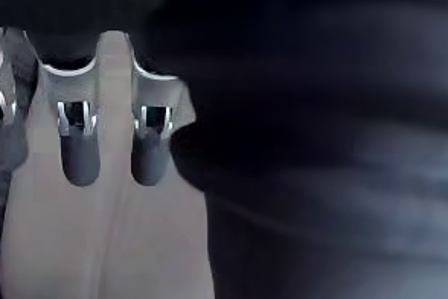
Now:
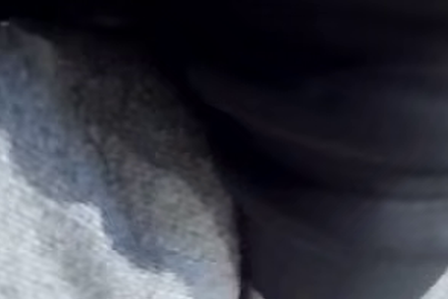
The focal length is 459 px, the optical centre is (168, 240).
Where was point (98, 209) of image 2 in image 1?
out of view
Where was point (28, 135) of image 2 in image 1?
out of view
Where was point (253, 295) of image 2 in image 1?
on the gripper
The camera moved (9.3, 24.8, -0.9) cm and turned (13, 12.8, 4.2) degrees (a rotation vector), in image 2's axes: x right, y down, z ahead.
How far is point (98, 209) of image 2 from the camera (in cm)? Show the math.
In image 1: out of view, so can't triangulate
Depth ≈ 6.2 cm
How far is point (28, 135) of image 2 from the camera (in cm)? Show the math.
In image 1: out of view, so can't triangulate
Depth ≈ 6.3 cm
